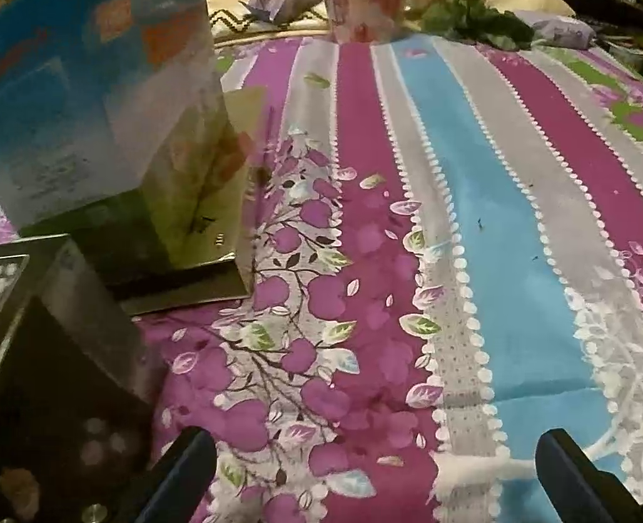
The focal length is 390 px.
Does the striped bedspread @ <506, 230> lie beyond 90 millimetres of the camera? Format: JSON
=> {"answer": true}
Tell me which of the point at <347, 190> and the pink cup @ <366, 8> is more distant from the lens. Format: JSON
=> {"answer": "pink cup @ <366, 8>"}
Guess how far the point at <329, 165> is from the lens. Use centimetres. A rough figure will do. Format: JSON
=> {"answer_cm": 28}
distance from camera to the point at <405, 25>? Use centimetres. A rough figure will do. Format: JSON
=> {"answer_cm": 55}
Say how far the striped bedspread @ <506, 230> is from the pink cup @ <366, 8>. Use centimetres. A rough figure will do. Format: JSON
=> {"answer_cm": 41}
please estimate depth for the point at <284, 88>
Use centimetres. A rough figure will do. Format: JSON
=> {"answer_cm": 40}
